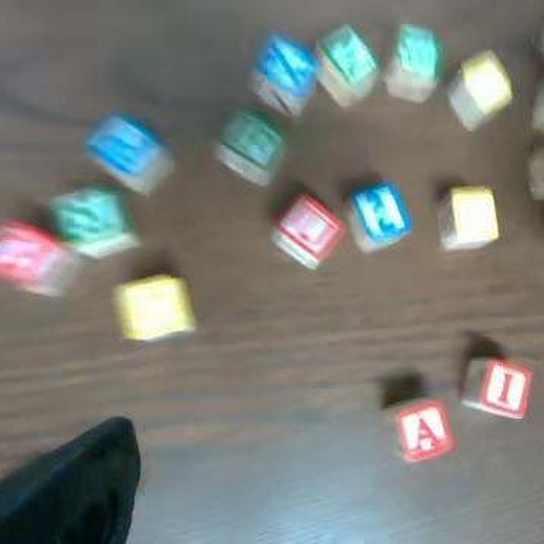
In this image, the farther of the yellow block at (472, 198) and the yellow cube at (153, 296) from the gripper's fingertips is the yellow block.
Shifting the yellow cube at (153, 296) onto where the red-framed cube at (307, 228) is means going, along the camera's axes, 8.6 cm to the right, 4.1 cm up and 2.7 cm forward.
